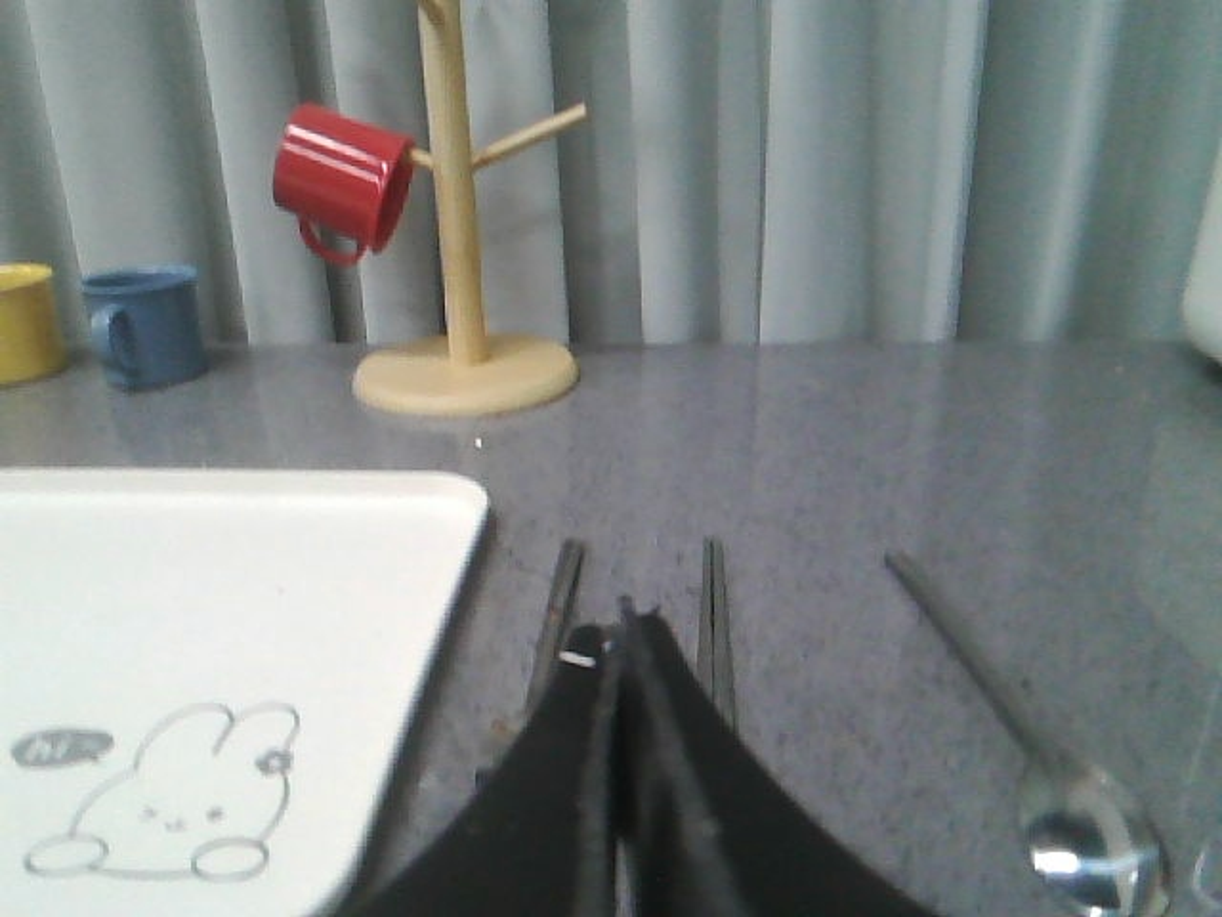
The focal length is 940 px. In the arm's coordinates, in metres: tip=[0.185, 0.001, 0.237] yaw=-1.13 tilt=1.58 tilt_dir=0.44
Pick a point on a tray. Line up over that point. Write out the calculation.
Tray: at (222, 635)
Where the gripper would land: below the picture
Gap right in the picture ≈ -0.159 m
Gap up in the picture ≈ 0.211 m
Picture right, in the arm's axes = (cos(yaw), sin(yaw)) = (cos(-1.13), sin(-1.13)) = (0.427, -0.904)
Picture up, in the arm's axes = (-sin(yaw), cos(yaw)) = (0.904, 0.427)
Move = gap right × picture right + gap up × picture up = -0.159 × (0.427, -0.904) + 0.211 × (0.904, 0.427) = (0.123, 0.234) m
New position = tip + move = (0.185, 0.001) + (0.123, 0.234) = (0.308, 0.235) m
Length of the move = √(0.123² + 0.234²) = 0.264 m
Lined up before the move (within 0.02 m)? 0.264 ≥ 0.02, so no
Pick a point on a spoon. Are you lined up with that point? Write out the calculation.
Spoon: at (1093, 841)
Where the gripper would land: below the picture
Gap right in the picture ≈ 0.118 m
Gap up in the picture ≈ 0.106 m
Picture right, in the arm's axes = (cos(yaw), sin(yaw)) = (cos(-1.13), sin(-1.13)) = (0.427, -0.904)
Picture up, in the arm's axes = (-sin(yaw), cos(yaw)) = (0.904, 0.427)
Move = gap right × picture right + gap up × picture up = 0.118 × (0.427, -0.904) + 0.106 × (0.904, 0.427) = (0.146, -0.061) m
New position = tip + move = (0.185, 0.001) + (0.146, -0.061) = (0.331, -0.060) m
Length of the move = √(0.146² + (-0.061)²) = 0.158 m
Lined up (within 0.02 m)? 0.158 ≥ 0.02, so no
